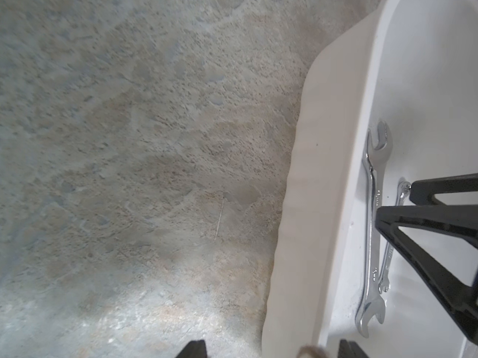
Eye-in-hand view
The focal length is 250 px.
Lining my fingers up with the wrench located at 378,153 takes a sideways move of 78 mm right.
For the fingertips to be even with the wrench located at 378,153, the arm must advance 123 mm.
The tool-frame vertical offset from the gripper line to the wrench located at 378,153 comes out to 38 mm up.
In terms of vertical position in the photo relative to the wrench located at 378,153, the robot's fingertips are further down.
